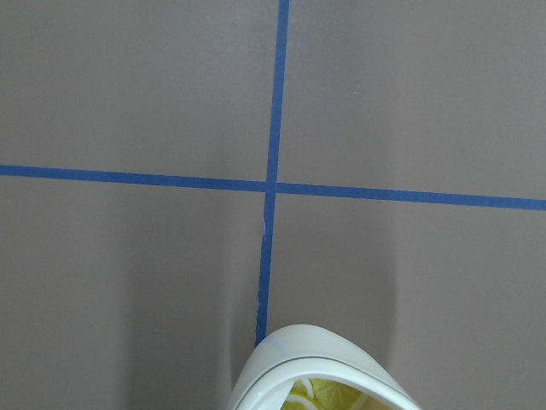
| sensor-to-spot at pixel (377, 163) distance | 0.38 metres |
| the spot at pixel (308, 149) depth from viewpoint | 0.38 metres |
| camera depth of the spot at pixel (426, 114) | 0.38 metres |
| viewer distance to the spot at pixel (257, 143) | 0.38 metres |
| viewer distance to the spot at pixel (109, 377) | 0.36 metres |
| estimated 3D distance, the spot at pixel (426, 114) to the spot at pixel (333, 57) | 0.11 metres |
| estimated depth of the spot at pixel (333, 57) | 0.38 metres |
